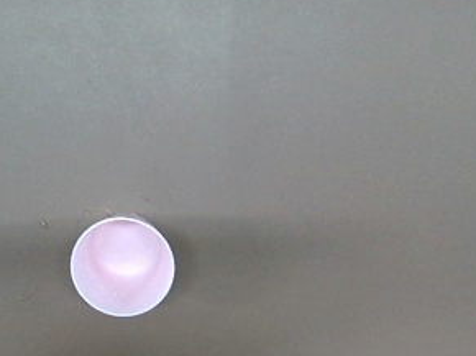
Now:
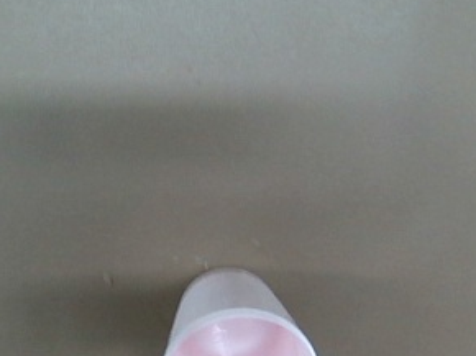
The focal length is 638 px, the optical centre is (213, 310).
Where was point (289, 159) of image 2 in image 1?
[159, 137]
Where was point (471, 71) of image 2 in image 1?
[270, 76]
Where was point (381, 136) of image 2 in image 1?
[218, 120]
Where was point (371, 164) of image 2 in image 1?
[214, 139]
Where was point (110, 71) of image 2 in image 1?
[40, 84]
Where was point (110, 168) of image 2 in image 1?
[43, 147]
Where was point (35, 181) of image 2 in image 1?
out of view
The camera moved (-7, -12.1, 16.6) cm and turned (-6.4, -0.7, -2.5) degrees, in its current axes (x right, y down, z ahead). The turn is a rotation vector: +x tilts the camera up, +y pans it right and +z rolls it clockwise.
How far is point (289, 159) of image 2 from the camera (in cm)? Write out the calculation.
Match in image 1: (159, 137)
Lens distortion: small
Corrected for the turn = (159, 137) rotated by (6.4, 0.7, 2.5) degrees = (174, 56)
Disparity in x = 174 - 289 = -115 px
Pixels from centre = 174 - 213 = -39 px
Depth = (focal length * move right - pixels from centre * move ahead) / disparity = (638 * (-7) - (-39) * 16.6) / (-115) = (-4466 - (-647.4)) / (-115) = -3818.6 / (-115) = 33.2 cm
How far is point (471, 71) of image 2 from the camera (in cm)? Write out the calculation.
Match in image 1: (270, 76)
Lens distortion: small
Corrected for the turn = (270, 76) rotated by (6.4, 0.7, 2.5) degrees = (293, -6)
Disparity in x = 293 - 471 = -178 px
Pixels from centre = 293 - 213 = 80 px
Depth = (focal length * move right - pixels from centre * move ahead) / disparity = (638 * (-7) - 80 * 16.6) / (-178) = (-4466 - 1328) / (-178) = -5794 / (-178) = 32.6 cm
